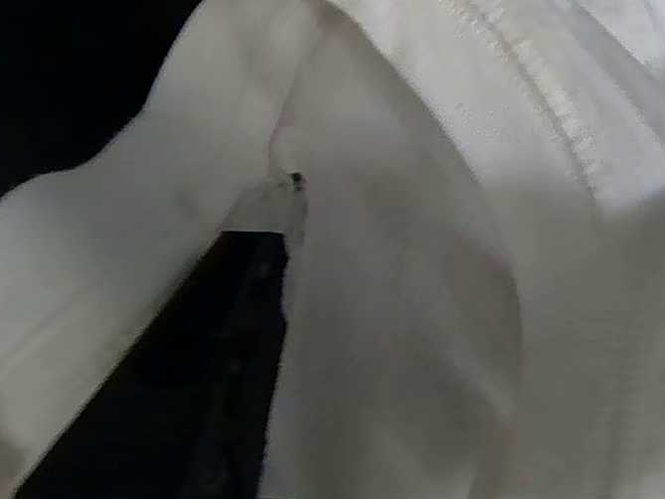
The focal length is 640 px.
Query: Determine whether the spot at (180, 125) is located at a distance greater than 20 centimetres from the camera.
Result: No.
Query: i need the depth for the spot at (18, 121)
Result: About 15.9 centimetres.
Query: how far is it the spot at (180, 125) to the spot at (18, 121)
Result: About 4.6 centimetres.
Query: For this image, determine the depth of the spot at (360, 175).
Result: About 13.1 centimetres.
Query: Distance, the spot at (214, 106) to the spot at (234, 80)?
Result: About 0.7 centimetres.
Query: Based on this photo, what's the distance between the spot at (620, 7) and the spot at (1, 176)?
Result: About 14.3 centimetres.
